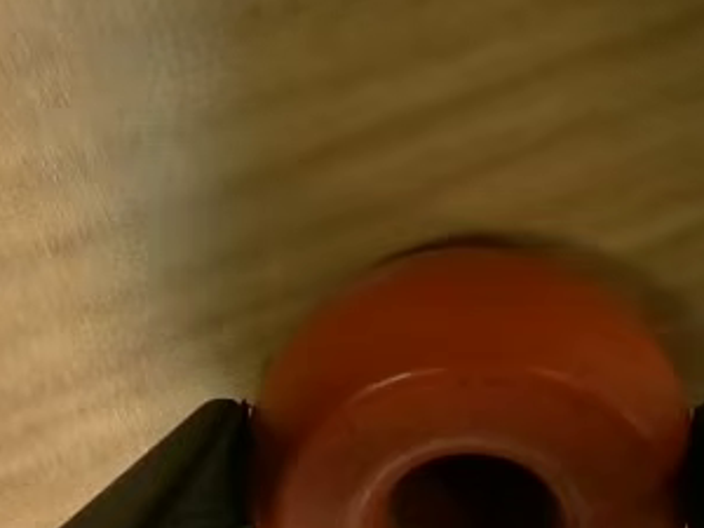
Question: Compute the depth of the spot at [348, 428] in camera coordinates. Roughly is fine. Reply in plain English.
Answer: About 8 centimetres.

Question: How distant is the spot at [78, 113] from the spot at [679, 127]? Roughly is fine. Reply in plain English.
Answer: 6 centimetres

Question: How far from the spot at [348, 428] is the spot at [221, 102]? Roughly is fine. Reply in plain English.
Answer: approx 3 centimetres

